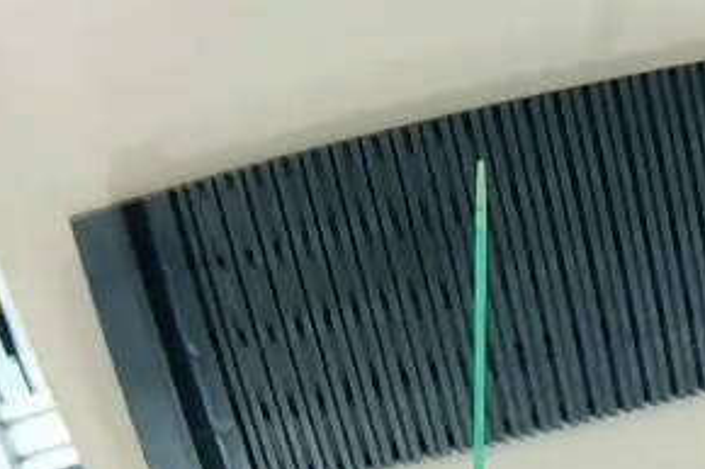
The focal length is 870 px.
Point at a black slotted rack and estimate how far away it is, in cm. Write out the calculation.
Position in the image: (536, 297)
Endpoints: (502, 102), (582, 422)
Apparent size = √((582 − 502)² + (422 − 102)²) = 330 px
True size ≈ 17.8 cm
Depth = focal length × true size / apparent size = 870 × 17.8 / 330 = 46.9 cm
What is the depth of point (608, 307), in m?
0.46
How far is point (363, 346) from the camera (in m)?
0.46
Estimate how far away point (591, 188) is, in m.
0.45
